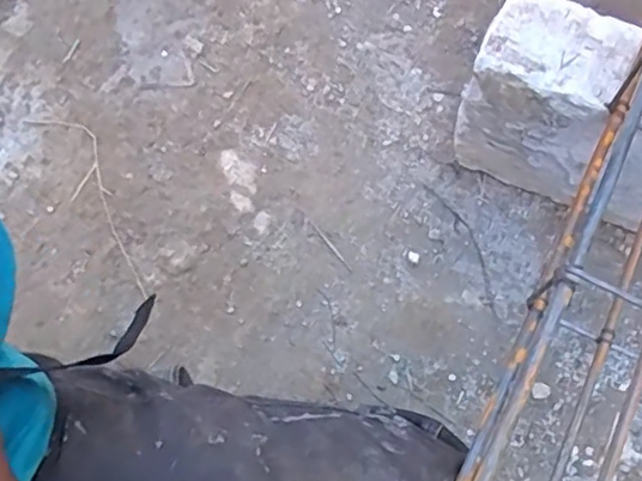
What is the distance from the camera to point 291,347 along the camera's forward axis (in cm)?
71.6

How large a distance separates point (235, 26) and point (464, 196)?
1.215ft

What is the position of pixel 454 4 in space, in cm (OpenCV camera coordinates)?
(17.7, -31.2, 90.0)

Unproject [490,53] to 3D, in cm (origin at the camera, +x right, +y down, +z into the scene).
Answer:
(15.3, -17.0, 61.1)

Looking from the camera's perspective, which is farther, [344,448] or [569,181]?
[569,181]

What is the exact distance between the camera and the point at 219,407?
0.454m

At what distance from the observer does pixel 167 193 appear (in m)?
0.788

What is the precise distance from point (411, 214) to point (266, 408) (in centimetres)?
36.9

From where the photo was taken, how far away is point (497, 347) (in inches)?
27.86

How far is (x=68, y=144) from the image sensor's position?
32.85 inches

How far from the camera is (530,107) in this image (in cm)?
62.8

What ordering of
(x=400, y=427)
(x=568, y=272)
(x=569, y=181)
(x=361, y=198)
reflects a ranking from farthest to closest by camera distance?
(x=361, y=198) → (x=569, y=181) → (x=400, y=427) → (x=568, y=272)

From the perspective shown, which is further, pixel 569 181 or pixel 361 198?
pixel 361 198

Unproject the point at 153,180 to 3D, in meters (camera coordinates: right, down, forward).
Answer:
(-0.183, -0.067, 0.798)

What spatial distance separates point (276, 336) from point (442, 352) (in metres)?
0.174

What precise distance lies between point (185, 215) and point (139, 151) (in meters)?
0.106

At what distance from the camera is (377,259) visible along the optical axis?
74.9cm

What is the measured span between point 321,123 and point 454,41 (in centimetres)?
20.8

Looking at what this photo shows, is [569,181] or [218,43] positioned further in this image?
[218,43]

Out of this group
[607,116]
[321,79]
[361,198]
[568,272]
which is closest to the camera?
[568,272]

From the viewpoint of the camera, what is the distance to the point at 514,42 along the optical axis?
614mm

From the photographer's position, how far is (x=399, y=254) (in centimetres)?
75.1

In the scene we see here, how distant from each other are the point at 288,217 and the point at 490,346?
26.2cm
